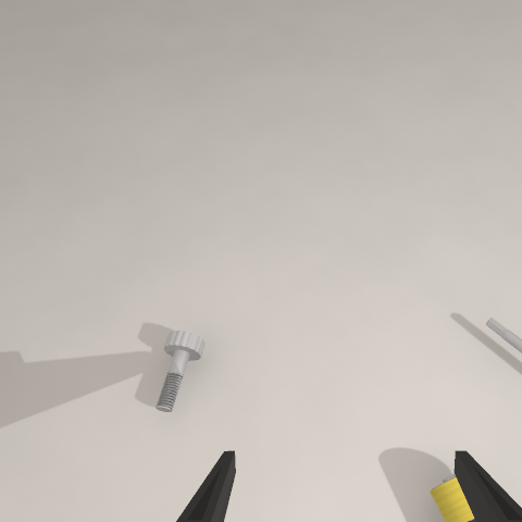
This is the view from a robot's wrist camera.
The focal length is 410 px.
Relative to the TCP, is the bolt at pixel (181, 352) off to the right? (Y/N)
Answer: N
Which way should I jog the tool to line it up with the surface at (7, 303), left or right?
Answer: left
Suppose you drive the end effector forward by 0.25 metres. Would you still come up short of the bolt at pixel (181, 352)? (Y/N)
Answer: N
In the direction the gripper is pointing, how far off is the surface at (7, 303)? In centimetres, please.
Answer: 13.8 centimetres
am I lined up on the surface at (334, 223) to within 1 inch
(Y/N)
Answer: N
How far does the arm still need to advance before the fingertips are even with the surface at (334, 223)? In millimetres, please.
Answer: 179 millimetres
